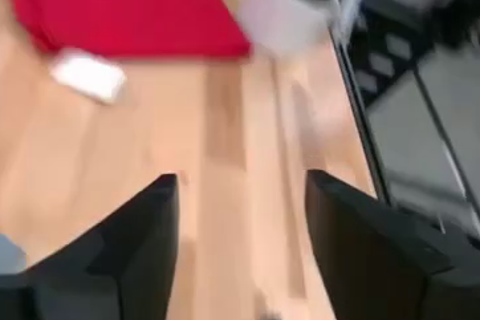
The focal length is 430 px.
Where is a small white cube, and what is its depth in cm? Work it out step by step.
Pixel: (88, 76)
Endpoints: (55, 59), (122, 89)
Size in pixels = √((122 - 55)² + (89 - 59)²) = 73 px
Actual size ≈ 5.8 cm
Depth = focal length · actual size / size in pixels = 430 · 5.8 / 73 = 34.2 cm
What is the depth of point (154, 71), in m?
0.393
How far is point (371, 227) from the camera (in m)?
0.073
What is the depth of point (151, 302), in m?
0.075
